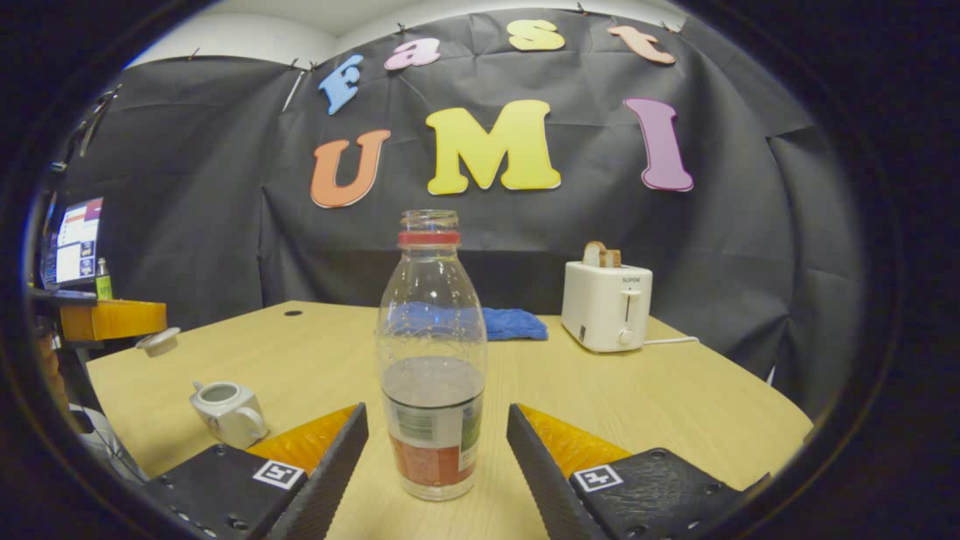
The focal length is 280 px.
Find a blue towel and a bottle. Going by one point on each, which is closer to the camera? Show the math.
Blue towel: at (513, 325), depth ≈ 58.9 cm
Bottle: at (430, 333), depth ≈ 13.1 cm
Compare the depths: 13.1 < 58.9
Closer: bottle
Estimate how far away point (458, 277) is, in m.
0.14
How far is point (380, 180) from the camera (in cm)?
85.4
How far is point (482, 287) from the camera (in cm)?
74.5
